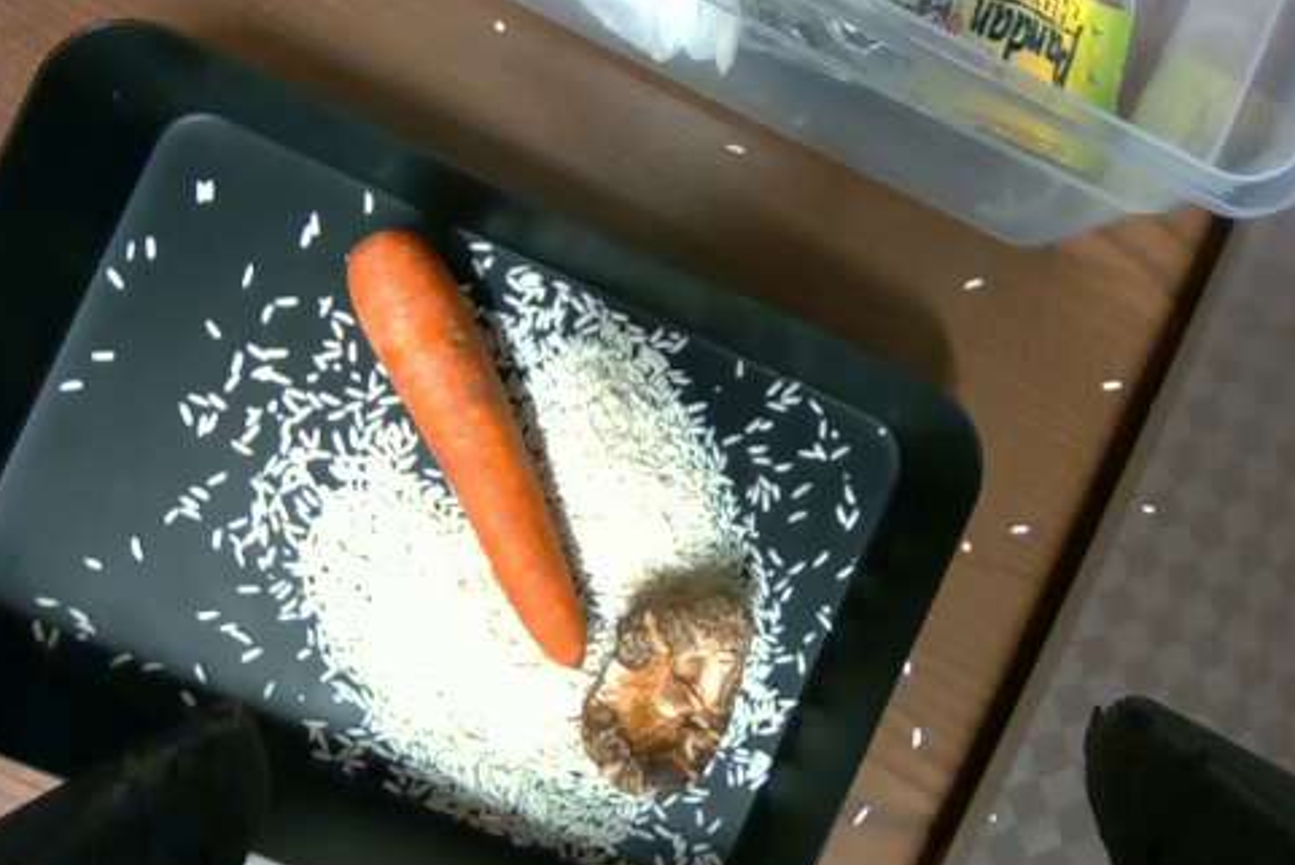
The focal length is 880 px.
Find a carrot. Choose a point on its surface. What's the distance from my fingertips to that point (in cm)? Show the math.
Where the fingertips would meet: at (668, 748), depth ~ 9.5 cm
Carrot: at (413, 311), depth ~ 23.9 cm
Forward = object depth - fingertip depth = 23.9 - 9.5 = 14.4 cm
Right of the fingertips ~ -7.1 cm
Down from the fingertips ~ -6.9 cm
Straight-line distance = sqrt(forward**2 + right**2 + down**2) = sqrt(14.4**2 + (-7.1)**2 + (-6.9)**2) = 17.5 cm
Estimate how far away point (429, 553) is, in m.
0.266
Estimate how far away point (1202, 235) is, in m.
0.293
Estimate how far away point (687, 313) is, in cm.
26.7
